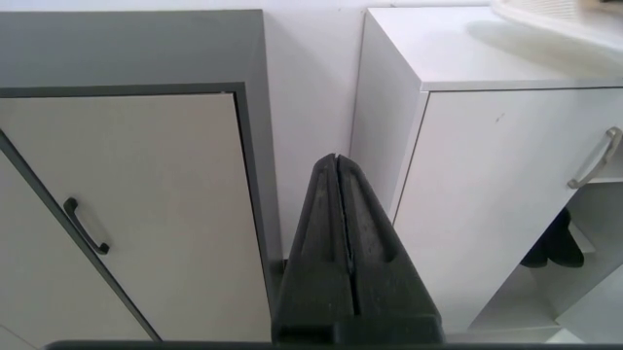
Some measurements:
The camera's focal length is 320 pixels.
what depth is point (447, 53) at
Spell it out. Thirty-eight centimetres
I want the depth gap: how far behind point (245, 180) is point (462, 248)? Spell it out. Fourteen centimetres
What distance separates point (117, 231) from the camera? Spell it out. Forty-seven centimetres
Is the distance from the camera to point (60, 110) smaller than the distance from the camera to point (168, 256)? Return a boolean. True
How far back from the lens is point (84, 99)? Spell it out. Thirty-three centimetres
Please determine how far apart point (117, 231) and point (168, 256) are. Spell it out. Nine centimetres
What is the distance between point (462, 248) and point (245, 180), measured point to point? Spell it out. Thirty-eight centimetres
